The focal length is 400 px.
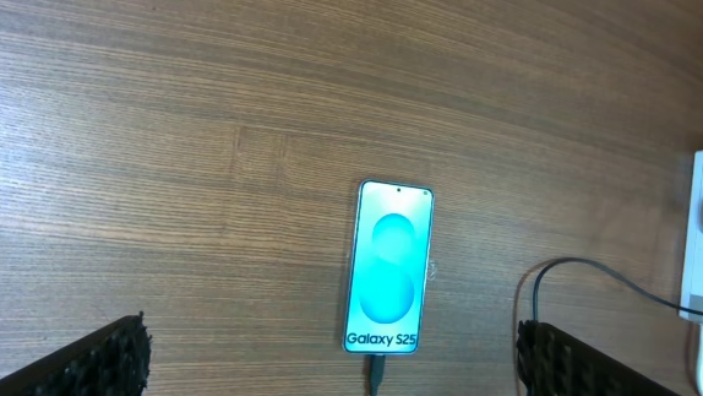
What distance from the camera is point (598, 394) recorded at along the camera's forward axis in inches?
2.81

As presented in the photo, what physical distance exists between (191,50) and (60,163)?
0.124m

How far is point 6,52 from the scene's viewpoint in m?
0.261

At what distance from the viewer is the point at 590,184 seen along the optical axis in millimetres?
436

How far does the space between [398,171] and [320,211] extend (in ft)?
0.265

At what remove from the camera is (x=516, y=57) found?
405mm

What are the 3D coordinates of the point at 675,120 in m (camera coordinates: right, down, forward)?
(0.391, -0.093, 0.484)

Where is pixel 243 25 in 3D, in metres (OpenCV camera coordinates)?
(-0.087, -0.138, 0.315)

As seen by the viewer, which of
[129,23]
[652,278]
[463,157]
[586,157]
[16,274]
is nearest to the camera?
[16,274]

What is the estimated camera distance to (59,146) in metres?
0.270

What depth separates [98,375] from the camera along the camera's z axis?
0.248 feet

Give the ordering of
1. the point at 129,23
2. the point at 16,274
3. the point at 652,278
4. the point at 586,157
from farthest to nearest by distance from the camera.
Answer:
the point at 652,278 > the point at 586,157 > the point at 129,23 > the point at 16,274

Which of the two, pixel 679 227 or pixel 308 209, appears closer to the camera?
pixel 308 209

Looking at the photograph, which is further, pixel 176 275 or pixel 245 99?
pixel 245 99

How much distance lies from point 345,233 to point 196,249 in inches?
4.75

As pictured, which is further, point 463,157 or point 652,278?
point 652,278

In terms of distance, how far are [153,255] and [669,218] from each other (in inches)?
21.93

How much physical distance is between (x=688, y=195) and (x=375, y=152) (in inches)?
16.37

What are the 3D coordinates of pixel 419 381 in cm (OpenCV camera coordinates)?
(6.2, 16.7, 36.0)

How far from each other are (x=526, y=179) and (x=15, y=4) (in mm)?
445

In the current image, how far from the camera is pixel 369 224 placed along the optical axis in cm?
33.9

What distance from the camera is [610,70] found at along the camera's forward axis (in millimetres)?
449

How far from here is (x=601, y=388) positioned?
71mm
